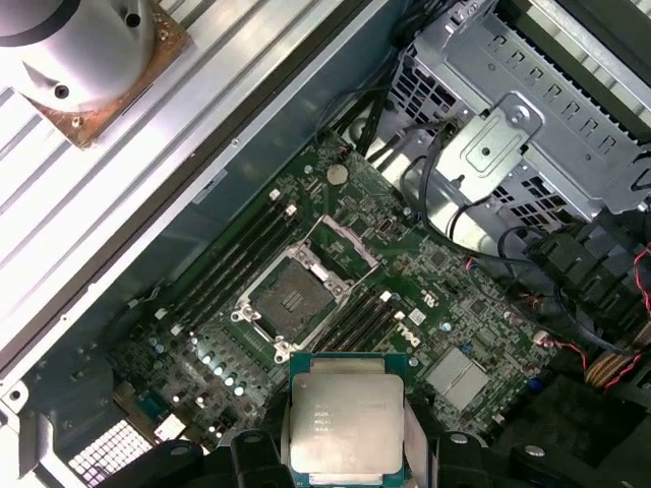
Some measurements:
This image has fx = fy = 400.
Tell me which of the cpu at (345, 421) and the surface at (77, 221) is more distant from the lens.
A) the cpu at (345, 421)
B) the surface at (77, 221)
B

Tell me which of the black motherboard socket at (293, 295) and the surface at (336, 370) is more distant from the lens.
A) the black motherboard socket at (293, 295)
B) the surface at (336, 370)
A

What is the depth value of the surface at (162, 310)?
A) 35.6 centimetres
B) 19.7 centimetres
A

